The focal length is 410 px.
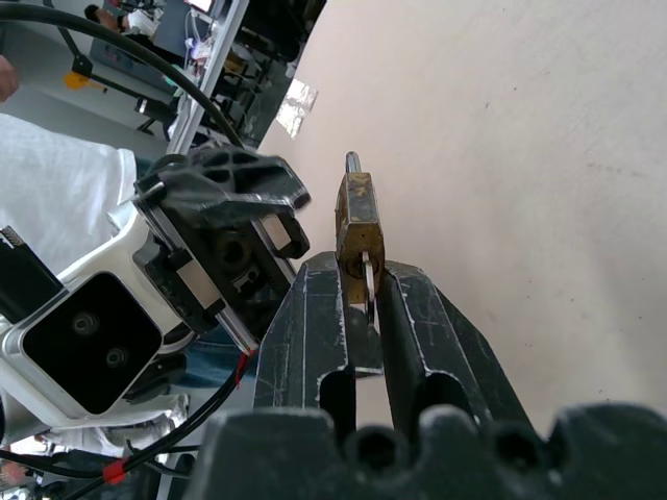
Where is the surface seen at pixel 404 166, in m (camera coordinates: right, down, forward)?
(0.050, -0.056, 0.272)

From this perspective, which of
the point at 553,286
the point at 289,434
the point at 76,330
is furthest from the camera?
the point at 553,286

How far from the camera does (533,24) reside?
8.40 inches

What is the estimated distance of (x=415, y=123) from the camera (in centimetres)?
27.8

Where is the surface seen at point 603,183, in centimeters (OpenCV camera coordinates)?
(10.6, -2.6, 15.7)

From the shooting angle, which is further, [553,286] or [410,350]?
[553,286]

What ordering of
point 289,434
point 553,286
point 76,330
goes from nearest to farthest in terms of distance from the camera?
point 289,434
point 76,330
point 553,286

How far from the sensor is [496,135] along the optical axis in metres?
0.211

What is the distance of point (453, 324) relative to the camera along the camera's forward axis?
73 mm

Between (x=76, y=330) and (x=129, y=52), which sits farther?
(x=129, y=52)

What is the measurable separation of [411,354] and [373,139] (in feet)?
0.898

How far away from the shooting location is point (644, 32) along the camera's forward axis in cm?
16.1

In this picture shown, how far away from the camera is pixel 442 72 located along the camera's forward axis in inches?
10.58

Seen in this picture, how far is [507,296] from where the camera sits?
0.178 m

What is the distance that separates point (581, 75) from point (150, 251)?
19.6 cm

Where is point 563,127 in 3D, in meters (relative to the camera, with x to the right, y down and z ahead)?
(0.103, -0.054, 0.180)

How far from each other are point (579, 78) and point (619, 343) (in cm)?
11.6

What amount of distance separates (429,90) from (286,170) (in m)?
0.170

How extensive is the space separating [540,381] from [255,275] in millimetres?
120

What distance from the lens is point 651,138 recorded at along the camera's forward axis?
0.148 meters

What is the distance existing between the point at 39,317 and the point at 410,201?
0.197m

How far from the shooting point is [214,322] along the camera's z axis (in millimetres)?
172

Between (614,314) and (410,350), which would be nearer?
(410,350)
